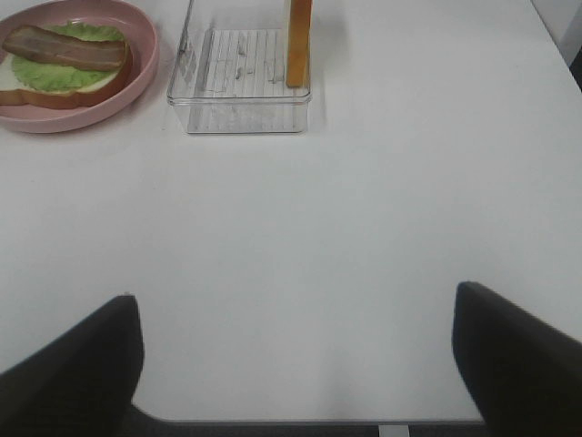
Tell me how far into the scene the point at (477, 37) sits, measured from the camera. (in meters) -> 0.532
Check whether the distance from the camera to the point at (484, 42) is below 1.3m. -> Yes.
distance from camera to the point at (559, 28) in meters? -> 0.535
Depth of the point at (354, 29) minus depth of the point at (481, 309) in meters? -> 0.444
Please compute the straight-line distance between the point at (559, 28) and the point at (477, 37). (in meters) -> 0.098
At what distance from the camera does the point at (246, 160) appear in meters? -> 0.432
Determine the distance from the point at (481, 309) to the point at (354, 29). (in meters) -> 0.502
